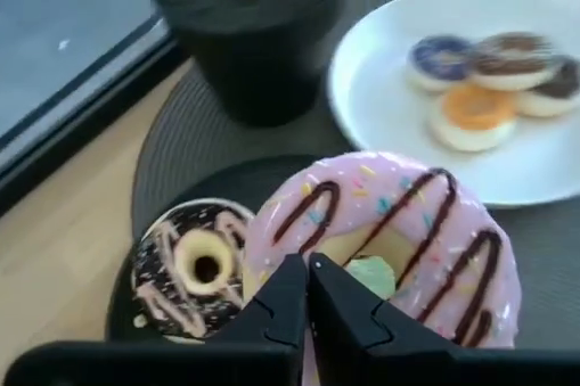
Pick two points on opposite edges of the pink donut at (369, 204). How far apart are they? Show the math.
Physical size ≈ 7.5 cm
Edge pixels: (268, 200), (518, 277)
Size in the image = sqrt((518 - 268)^2 + (277 - 200)^2) = 262 px
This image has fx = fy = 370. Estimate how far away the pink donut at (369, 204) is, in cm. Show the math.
Depth = focal length * physical size / size in the image = 370 * 7.5 / 262 = 10.6 cm
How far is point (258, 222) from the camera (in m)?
0.112
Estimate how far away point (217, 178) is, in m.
0.238
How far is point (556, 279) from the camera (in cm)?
20.4
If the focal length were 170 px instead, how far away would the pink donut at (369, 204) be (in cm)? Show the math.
Depth = focal length * physical size / size in the image = 170 * 7.5 / 262 = 4.9 cm
